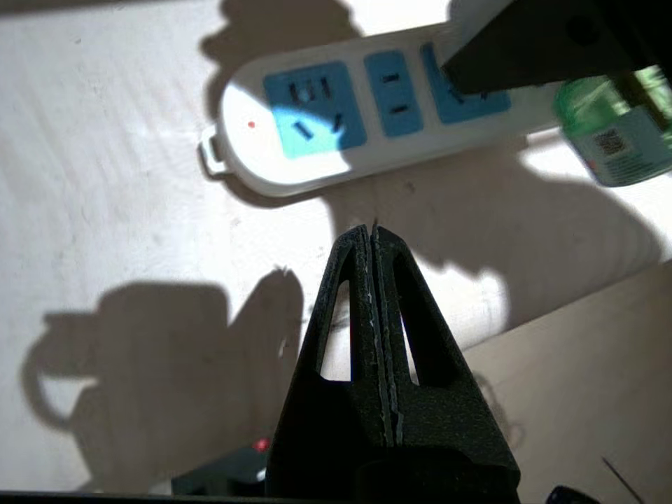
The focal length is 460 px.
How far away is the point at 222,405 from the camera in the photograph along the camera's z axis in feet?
0.645

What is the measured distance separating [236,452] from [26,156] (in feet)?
0.500

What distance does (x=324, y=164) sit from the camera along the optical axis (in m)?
0.181

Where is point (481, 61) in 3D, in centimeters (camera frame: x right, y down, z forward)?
(4.8, -6.4, 15.4)

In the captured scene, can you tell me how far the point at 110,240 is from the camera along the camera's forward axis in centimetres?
18.8

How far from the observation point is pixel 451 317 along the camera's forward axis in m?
0.233

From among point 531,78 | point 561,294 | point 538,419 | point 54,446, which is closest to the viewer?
point 531,78

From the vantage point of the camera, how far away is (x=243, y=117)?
17.6cm

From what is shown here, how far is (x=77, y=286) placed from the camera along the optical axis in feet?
0.597

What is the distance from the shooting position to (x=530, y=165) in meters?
0.259

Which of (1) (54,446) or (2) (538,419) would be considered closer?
(1) (54,446)

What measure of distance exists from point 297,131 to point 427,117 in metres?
0.055

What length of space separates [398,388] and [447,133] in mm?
138

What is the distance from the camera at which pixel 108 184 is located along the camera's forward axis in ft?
0.625

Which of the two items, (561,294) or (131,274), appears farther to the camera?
(561,294)

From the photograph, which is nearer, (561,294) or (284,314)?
(284,314)

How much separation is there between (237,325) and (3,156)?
11.7 cm

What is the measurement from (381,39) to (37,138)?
0.480 feet

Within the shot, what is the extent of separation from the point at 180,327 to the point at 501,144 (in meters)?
0.193

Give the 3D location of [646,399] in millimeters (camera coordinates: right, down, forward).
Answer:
(831, 396, 1226)

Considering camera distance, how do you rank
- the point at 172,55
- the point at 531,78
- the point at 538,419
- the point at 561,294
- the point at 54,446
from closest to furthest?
the point at 531,78 → the point at 54,446 → the point at 172,55 → the point at 561,294 → the point at 538,419

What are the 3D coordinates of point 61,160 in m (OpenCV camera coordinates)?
(-0.114, -0.038, 0.186)

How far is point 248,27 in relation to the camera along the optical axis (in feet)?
0.719
